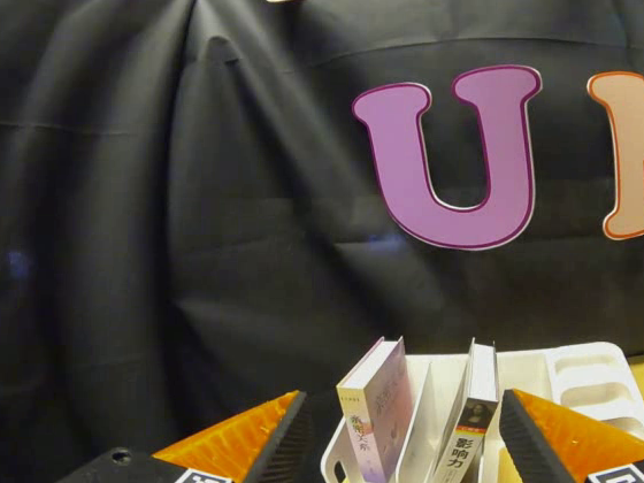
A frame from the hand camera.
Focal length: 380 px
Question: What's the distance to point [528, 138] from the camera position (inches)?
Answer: 17.9 inches

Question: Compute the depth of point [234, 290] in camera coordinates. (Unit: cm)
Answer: 65.1 centimeters

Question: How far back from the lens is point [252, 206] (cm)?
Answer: 63.4 centimeters

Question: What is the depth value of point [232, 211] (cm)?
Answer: 63.8 centimeters

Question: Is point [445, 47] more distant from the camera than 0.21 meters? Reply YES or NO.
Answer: YES

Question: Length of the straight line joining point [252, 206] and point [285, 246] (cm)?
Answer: 9.8 centimeters

